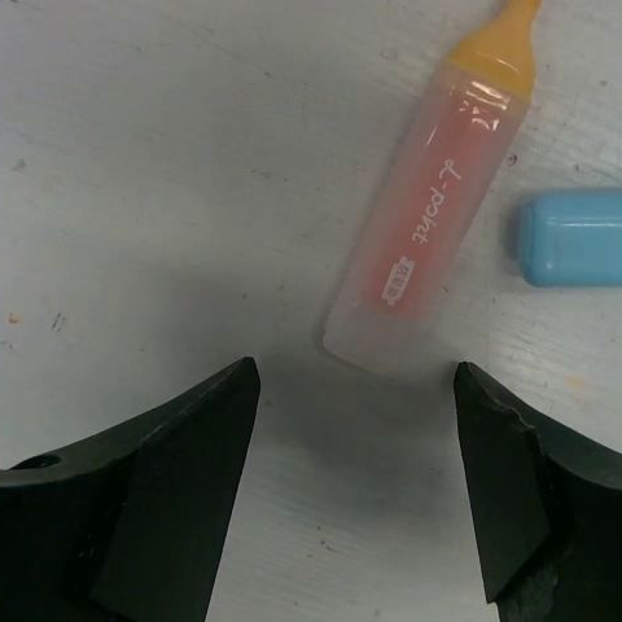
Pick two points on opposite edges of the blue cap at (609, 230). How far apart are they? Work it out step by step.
True size ≈ 2.3 cm
Edges: (609, 191), (609, 285)
Size in the image = 285 - 191 = 94 px
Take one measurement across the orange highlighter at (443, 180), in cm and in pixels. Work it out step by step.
True size ≈ 2.3 cm
Edges: (397, 158), (481, 199)
Size in the image = √((481 - 397)² + (199 - 158)²) = 93 px
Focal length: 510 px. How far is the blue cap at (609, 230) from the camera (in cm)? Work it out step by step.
Depth = focal length · true size / size in the image = 510 · 2.3 / 94 = 12.5 cm
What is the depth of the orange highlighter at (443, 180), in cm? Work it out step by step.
Depth = focal length · true size / size in the image = 510 · 2.3 / 93 = 12.6 cm
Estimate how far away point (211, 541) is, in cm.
11.2
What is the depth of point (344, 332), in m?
0.14
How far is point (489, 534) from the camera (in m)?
0.11
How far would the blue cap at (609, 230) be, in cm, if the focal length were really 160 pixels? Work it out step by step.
Depth = focal length · true size / size in the image = 160 · 2.3 / 94 = 3.9 cm
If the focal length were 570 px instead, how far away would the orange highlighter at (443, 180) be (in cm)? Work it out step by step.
Depth = focal length · true size / size in the image = 570 · 2.3 / 93 = 14.1 cm
